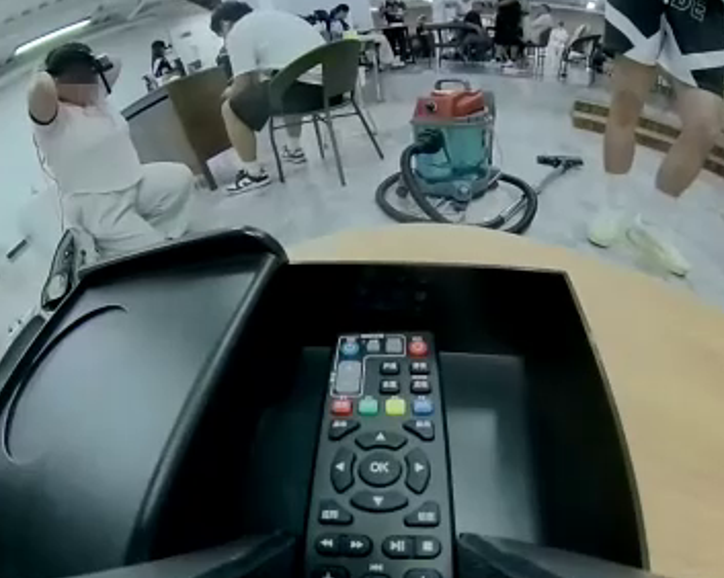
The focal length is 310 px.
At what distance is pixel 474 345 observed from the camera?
0.146 metres

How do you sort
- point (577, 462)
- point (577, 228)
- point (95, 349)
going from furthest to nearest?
point (577, 228)
point (95, 349)
point (577, 462)

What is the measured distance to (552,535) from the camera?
80mm

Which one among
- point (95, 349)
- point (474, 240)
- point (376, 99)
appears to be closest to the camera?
point (95, 349)

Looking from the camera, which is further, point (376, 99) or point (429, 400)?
point (376, 99)

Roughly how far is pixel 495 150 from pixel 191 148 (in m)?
1.851

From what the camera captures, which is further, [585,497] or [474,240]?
[474,240]

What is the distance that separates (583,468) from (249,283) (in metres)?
0.135

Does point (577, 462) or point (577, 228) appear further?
point (577, 228)

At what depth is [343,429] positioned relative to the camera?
99mm

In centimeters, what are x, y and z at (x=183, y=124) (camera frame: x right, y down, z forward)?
(-107.8, -107.5, 179.7)

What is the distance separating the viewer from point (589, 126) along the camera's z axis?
2.290 metres

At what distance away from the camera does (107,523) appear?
0.167 feet

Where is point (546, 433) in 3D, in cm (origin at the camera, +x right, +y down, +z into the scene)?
(7.8, 5.7, 10.8)

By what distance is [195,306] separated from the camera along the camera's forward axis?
0.370 ft

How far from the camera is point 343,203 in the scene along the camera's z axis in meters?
1.468

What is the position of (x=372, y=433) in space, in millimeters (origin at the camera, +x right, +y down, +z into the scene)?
(3, 49, 97)

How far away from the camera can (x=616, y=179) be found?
0.977 meters

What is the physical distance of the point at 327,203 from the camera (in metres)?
1.497

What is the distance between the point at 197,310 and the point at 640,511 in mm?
152

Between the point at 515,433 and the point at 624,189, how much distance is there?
4.442ft

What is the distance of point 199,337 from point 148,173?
1.697 m

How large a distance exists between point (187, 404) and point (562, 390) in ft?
0.427
